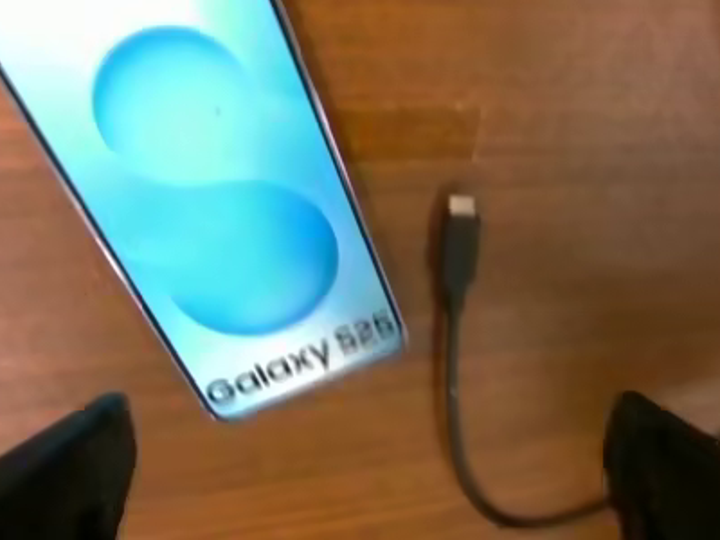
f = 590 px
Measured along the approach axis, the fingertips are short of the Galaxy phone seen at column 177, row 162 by 3.0 inches.
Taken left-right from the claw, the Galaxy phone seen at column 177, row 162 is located 2.0 inches left.
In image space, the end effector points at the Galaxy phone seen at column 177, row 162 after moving up.
